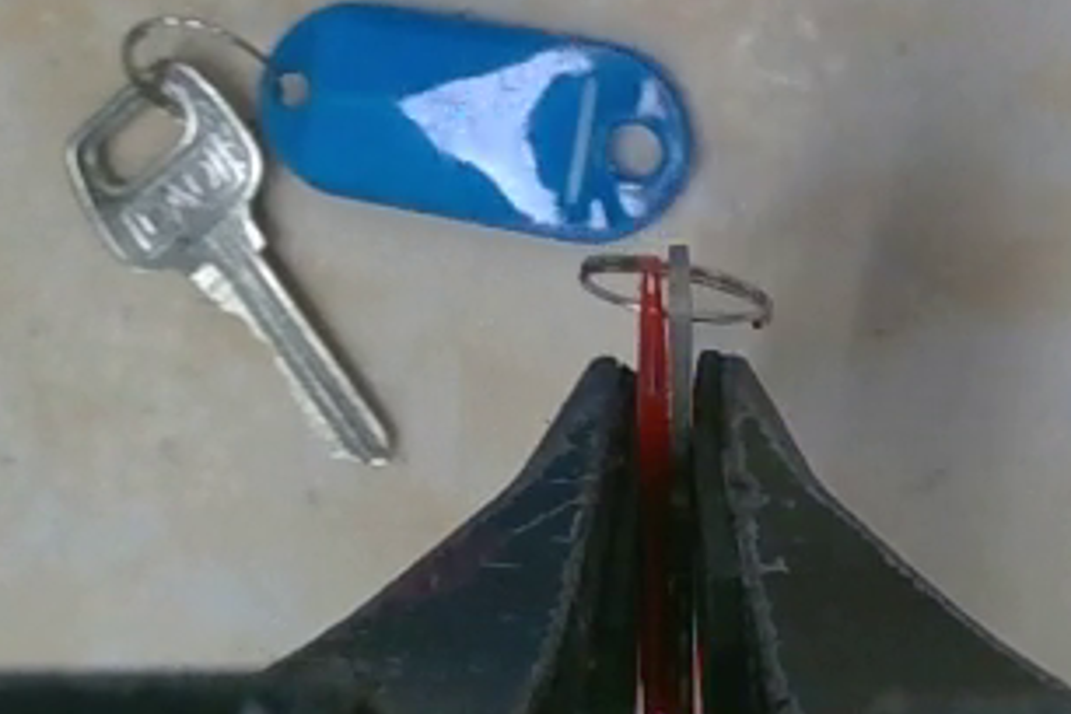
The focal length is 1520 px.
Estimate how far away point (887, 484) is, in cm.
16.5
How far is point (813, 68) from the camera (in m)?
0.16
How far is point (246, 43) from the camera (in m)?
0.17
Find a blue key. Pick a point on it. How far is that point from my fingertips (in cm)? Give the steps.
Where the fingertips would meet: at (678, 394), depth ~ 14.9 cm
Blue key: at (463, 120), depth ~ 16.6 cm
Forward = object depth - fingertip depth = 16.6 - 14.9 = 1.7 cm
Right of the fingertips ~ -2.4 cm
Down from the fingertips ~ -2.7 cm
Total distance = sqrt(forward**2 + right**2 + down**2) = sqrt(1.7**2 + (-2.4)**2 + (-2.7)**2) = 4.0 cm
